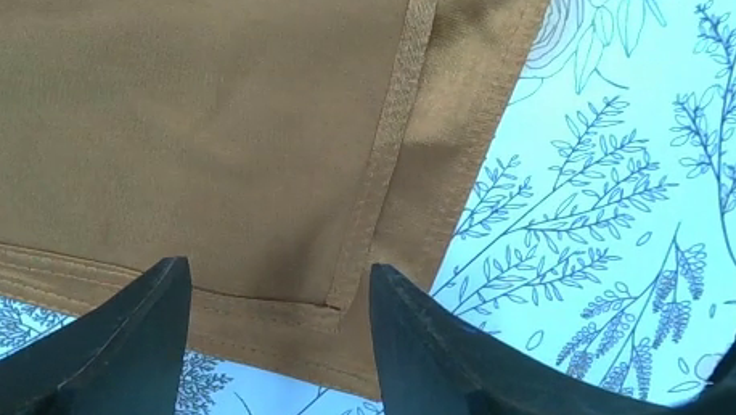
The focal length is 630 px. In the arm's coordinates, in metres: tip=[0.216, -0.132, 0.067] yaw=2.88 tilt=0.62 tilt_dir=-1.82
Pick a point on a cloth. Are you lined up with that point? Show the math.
Cloth: pixel (97, 41)
Going straight down, the gripper lands at: (280, 216)
Error right in the picture ~ -0.054 m
Error up in the picture ~ 0.053 m
Picture right, in the arm's axes = (cos(yaw), sin(yaw)) = (cos(2.88), sin(2.88)) = (-0.966, 0.259)
Picture up, in the arm's axes = (-sin(yaw), cos(yaw)) = (-0.259, -0.966)
Move = error right * picture right + error up * picture up = -0.054 * (-0.966, 0.259) + 0.053 * (-0.259, -0.966) = (0.038, -0.065) m
Goal = tip + move = (0.216, -0.132) + (0.038, -0.065) = (0.254, -0.197) m
Distance to move = sqrt(0.038**2 + (-0.065)**2) = 0.075 m
Lined up (within 0.02 m)? 0.075 >= 0.02, so no
